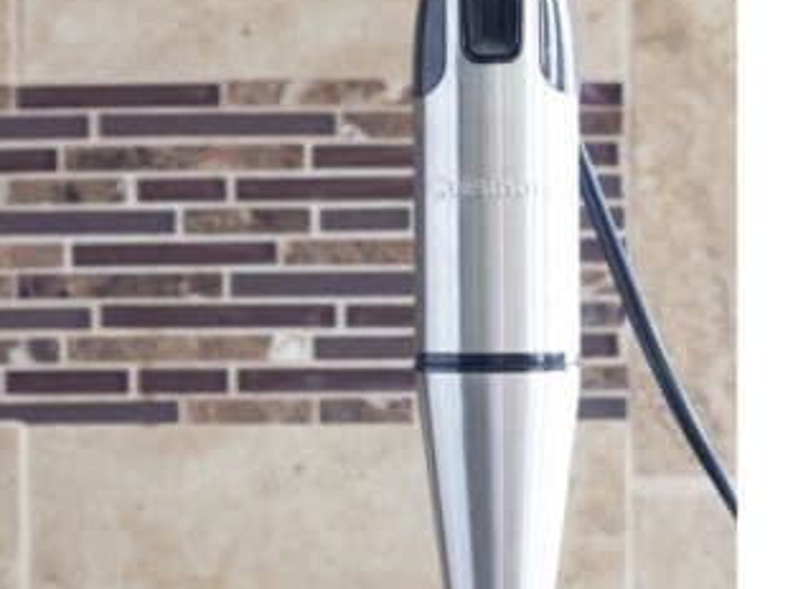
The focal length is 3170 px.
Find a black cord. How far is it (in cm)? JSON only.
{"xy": [649, 331], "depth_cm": 118.4}
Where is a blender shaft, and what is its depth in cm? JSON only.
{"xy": [499, 559], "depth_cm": 111.1}
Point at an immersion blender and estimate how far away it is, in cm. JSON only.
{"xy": [499, 371], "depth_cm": 109.9}
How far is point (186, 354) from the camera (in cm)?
157.7
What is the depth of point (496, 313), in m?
1.097
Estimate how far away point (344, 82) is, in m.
1.565
